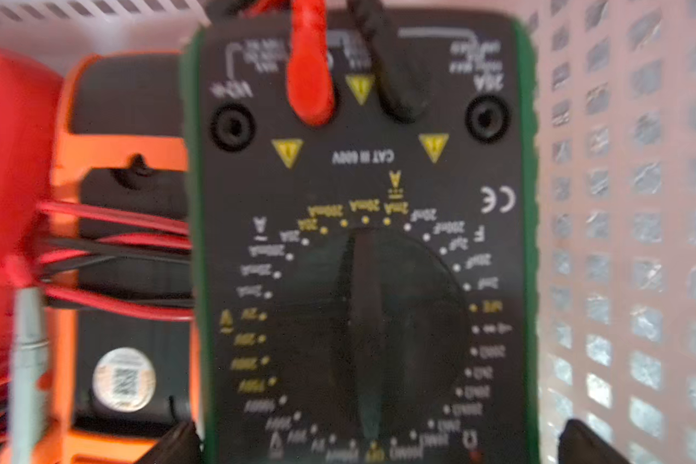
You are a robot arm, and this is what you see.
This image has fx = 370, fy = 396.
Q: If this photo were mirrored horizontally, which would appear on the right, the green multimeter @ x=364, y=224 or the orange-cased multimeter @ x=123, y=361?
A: the orange-cased multimeter
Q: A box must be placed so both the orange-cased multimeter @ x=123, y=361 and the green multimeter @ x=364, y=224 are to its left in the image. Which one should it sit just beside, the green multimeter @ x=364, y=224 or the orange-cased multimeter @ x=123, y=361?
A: the green multimeter
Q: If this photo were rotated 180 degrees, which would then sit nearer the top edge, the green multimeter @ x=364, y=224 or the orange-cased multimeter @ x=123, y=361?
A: the orange-cased multimeter
